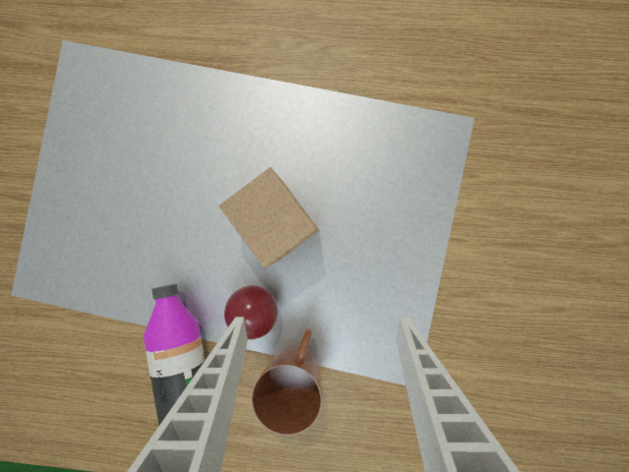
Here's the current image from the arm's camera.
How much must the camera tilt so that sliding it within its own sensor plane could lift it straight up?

87°.

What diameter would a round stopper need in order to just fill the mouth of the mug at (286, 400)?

0.076 m.

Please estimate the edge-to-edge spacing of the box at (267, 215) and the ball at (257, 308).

0.033 m.

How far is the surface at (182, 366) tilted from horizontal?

36°.

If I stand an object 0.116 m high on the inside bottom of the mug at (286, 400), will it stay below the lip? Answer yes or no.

No.

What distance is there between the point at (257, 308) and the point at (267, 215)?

0.112 m.

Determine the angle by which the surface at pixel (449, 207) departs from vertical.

90°.

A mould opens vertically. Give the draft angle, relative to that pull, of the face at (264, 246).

90°.

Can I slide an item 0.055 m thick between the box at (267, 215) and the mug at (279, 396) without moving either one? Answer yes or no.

Yes.

